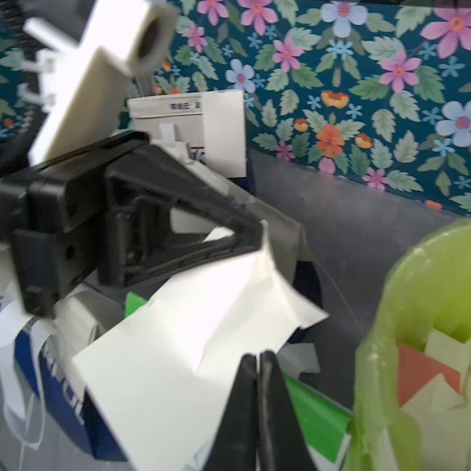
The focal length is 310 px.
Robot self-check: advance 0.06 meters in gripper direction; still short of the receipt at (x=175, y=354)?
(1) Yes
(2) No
(2)
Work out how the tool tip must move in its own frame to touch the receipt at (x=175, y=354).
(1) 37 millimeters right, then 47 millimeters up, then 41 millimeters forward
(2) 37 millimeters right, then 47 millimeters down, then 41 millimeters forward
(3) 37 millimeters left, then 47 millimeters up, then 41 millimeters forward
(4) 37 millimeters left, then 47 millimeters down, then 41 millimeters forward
(4)
